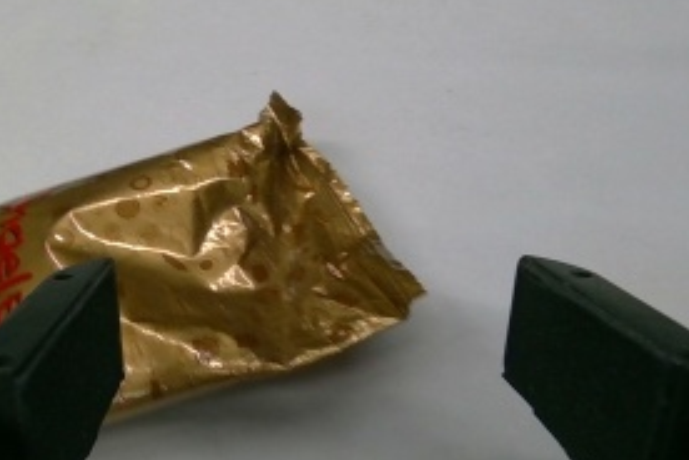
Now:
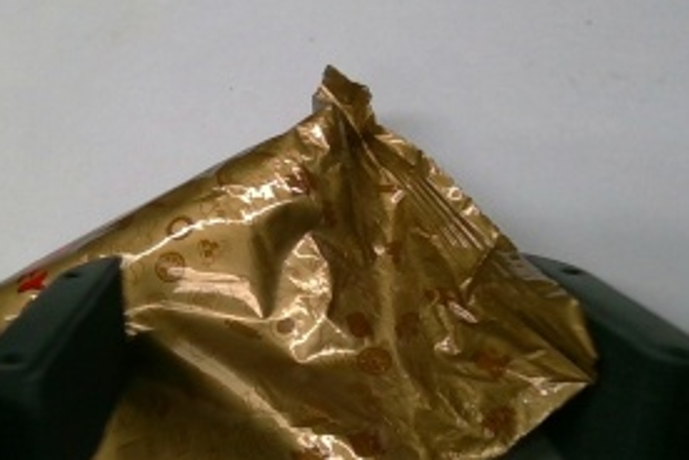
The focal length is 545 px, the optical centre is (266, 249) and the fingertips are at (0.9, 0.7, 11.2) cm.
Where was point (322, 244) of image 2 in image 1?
[245, 215]
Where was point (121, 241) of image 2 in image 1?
[93, 187]
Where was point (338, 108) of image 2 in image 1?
[276, 124]
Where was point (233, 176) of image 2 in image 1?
[188, 155]
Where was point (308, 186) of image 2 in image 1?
[242, 171]
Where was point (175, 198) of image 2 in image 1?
[141, 165]
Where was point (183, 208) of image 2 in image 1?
[146, 170]
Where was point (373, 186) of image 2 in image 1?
[291, 184]
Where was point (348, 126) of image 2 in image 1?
[281, 137]
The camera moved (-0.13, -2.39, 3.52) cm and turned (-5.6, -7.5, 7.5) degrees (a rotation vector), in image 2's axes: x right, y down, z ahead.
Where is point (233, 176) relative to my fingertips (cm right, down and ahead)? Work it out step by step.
In image 1: (188, 155)
Lens distortion: small
With the camera's turn undone = (188, 155) rotated by (5.6, 7.5, -7.5) degrees = (244, 107)
Disparity in y = 107 - 176 = -69 px
Pixels from centre = 107 - 249 = -142 px
Depth = (focal length * move down - pixels from centre * move ahead) / disparity = (545 * (-2.39) - (-142) * 3.52) / (-69) = (-1302.55 - (-499.84)) / (-69) = -802.71 / (-69) = 11.6 cm
Right of the camera = (x - centre x) * depth / focal length = (233 - 266) * 11.6 / 545 = -0.7 cm
Down from the camera = (y - centre y) * depth / focal length = (176 - 249) * 11.6 / 545 = -1.6 cm
Offset = (right, down, depth) - fingertips = (-0.7, -1.6, 11.6) - (0.9, 0.7, 11.2) = (-1.6, -2.3, 0.4) cm
Between the fingers? no
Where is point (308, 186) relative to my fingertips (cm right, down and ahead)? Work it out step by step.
In image 1: (242, 171)
Lens distortion: small
With the camera's turn undone = (242, 171) rotated by (5.6, 7.5, -7.5) degrees = (300, 115)
Disparity in y = 115 - 186 = -71 px
Pixels from centre = 115 - 249 = -134 px
Depth = (focal length * move down - pixels from centre * move ahead) / disparity = (545 * (-2.39) - (-134) * 3.52) / (-71) = (-1302.55 - (-471.68)) / (-71) = -830.87 / (-71) = 11.7 cm
Right of the camera = (x - centre x) * depth / focal length = (308 - 266) * 11.7 / 545 = 0.9 cm
Down from the camera = (y - centre y) * depth / focal length = (186 - 249) * 11.7 / 545 = -1.4 cm
Offset = (right, down, depth) - fingertips = (0.9, -1.4, 11.7) - (0.9, 0.7, 11.2) = (0.0, -2.1, 0.5) cm
Between the fingers? maybe
